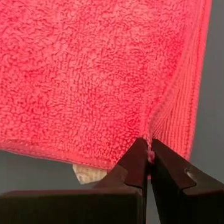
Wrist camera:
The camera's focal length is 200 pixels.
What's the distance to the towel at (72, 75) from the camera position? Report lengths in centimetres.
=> about 14.0 cm
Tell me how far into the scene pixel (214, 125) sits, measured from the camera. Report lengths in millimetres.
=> about 156 mm
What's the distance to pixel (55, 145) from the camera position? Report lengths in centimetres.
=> about 12.9 cm
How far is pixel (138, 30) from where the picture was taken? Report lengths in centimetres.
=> about 15.1 cm
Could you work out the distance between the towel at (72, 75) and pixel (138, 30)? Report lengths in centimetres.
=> about 6.0 cm
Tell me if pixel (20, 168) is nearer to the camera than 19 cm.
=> yes
